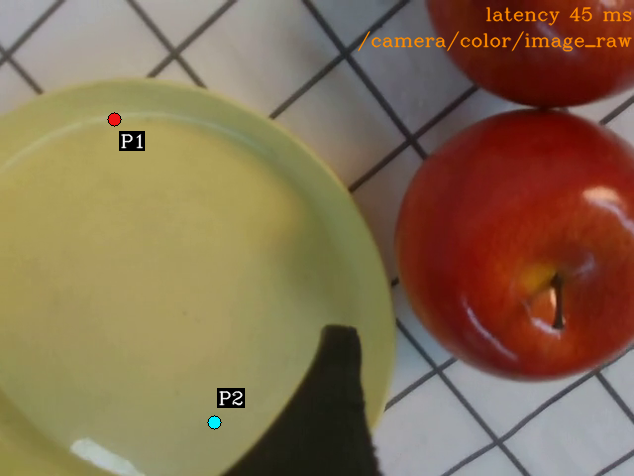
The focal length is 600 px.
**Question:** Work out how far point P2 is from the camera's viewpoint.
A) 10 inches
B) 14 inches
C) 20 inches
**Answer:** A

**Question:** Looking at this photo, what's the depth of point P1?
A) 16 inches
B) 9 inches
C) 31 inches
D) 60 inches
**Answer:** B

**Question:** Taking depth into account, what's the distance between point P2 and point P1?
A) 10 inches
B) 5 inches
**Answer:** B

